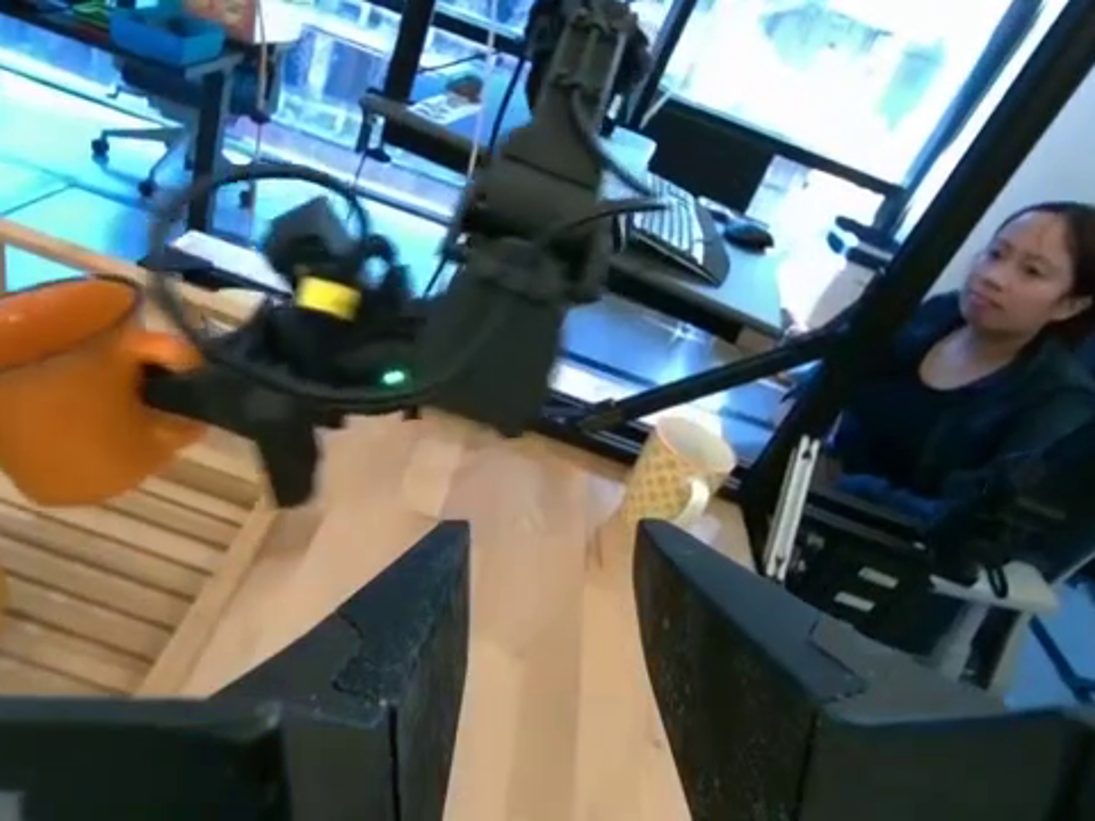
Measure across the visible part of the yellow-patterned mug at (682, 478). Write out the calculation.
Real span ≈ 7.5 cm
Endpoints: (640, 456), (711, 494)
Span in the image = sqrt((711 - 640)^2 + (494 - 456)^2) = 81 px
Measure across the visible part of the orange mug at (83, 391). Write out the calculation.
Real span ≈ 13.0 cm
Endpoints: (9, 293), (149, 476)
Span in the image = sqrt((149 - 9)^2 + (476 - 293)^2) = 230 px
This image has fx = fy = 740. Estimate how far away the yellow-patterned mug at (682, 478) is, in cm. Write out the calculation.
Distance from the camera = focal length * real span / span in the image = 740 * 7.5 / 81 = 68.5 cm
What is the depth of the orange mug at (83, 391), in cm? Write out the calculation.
Distance from the camera = focal length * real span / span in the image = 740 * 13.0 / 230 = 41.8 cm
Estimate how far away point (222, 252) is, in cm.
93.5
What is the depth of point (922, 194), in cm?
336.1
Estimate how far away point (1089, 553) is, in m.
1.29
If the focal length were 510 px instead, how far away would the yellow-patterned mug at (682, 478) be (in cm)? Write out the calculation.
Distance from the camera = focal length * real span / span in the image = 510 * 7.5 / 81 = 47.2 cm
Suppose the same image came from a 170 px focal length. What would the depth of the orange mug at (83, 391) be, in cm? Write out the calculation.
Distance from the camera = focal length * real span / span in the image = 170 * 13.0 / 230 = 9.6 cm
